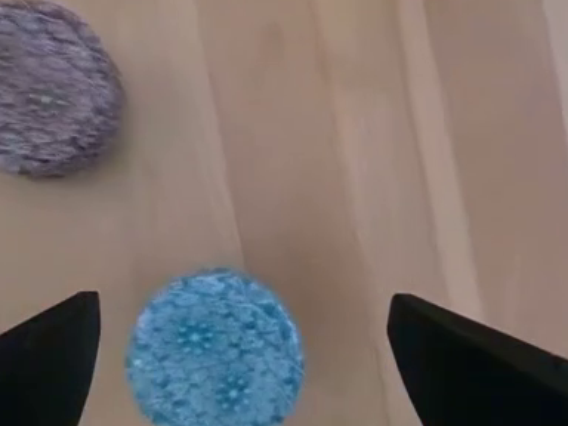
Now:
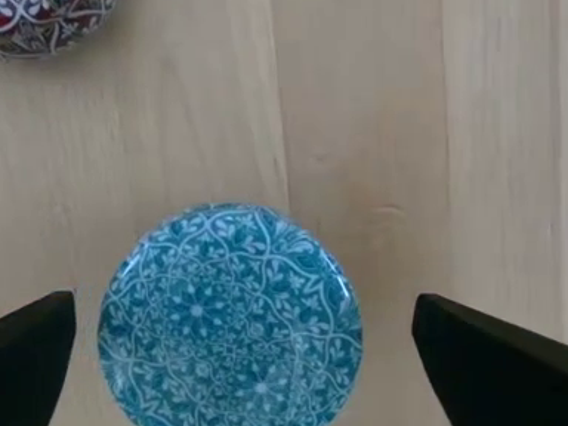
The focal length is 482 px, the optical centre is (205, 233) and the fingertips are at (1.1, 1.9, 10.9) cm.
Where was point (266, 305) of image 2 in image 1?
[240, 337]
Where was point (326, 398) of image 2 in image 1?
[276, 405]
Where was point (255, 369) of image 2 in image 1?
[230, 380]
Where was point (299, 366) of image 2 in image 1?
[259, 380]
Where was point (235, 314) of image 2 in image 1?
[220, 341]
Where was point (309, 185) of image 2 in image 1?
[257, 246]
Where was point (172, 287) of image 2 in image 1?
[180, 321]
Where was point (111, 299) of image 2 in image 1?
[140, 325]
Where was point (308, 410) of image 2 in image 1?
[264, 412]
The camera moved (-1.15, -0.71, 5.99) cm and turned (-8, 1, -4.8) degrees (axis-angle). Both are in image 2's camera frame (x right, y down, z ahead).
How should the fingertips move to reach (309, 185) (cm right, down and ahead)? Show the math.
Same point in image 1: (257, 246)
Lens distortion: small
With the camera's turn undone = (257, 246) rotated by (8, -1, 4.8) degrees = (250, 183)
Disparity in x = 250 - 309 = -59 px
Pixels from centre = 250 - 205 = 45 px
Depth = (focal length * move right - pixels from centre * move ahead) / disparity = (482 * (-1.15) - 45 * 5.99) / (-59) = (-554.3 - 269.55) / (-59) = -823.85 / (-59) = 14.0 cm
Right of the camera = (x - centre x) * depth / focal length = (309 - 205) * 14.0 / 482 = 3.0 cm
Down from the camera = (y - centre y) * depth / focal length = (185 - 233) * 14.0 / 482 = -1.4 cm
From the fingertips = (right, down, depth) - fingertips = (3.0, -1.4, 14.0) - (1.1, 1.9, 10.9) = (1.9, -3.3, 3.1) cm
If I closed now, would that point be between the fingertips? no
